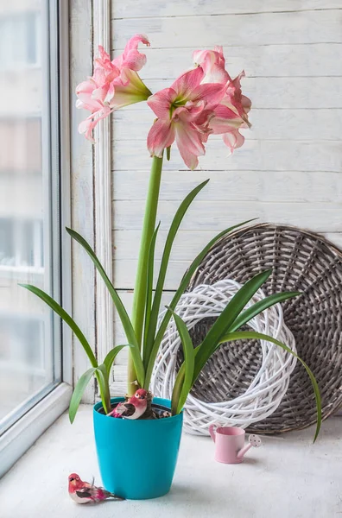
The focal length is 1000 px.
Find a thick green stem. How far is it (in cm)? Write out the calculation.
Pixel: (143, 262)
Edges: (128, 393), (155, 156)
Apparent size = √((155 − 128)² + (393 − 156)²) = 239 px
Actual size ≈ 38.6 cm
Depth = focal length × actual size ÷ apparent size = 1000 × 38.6 ÷ 239 = 161.5 cm
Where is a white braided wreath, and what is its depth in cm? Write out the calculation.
Pixel: (260, 385)
Edges: (205, 285), (246, 426)
Apparent size = √((246 − 205)² + (426 − 285)²) = 147 px
Actual size ≈ 28.2 cm
Depth = focal length × actual size ÷ apparent size = 1000 × 28.2 ÷ 147 = 191.8 cm
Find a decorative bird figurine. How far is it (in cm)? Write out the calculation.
Pixel: (87, 491)
Edges: (69, 485), (123, 499)
Apparent size = √((123 − 69)² + (499 − 485)²) = 56 px
Actual size ≈ 9.1 cm
Depth = focal length × actual size ÷ apparent size = 1000 × 9.1 ÷ 56 = 162.5 cm
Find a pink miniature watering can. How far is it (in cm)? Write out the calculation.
Pixel: (231, 443)
Edges: (212, 439), (257, 447)
Apparent size = √((257 − 212)² + (447 − 439)²) = 46 px
Actual size ≈ 8.2 cm
Depth = focal length × actual size ÷ apparent size = 1000 × 8.2 ÷ 46 = 178.3 cm
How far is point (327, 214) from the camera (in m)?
2.063
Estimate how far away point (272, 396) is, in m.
1.880
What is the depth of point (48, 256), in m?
2.072
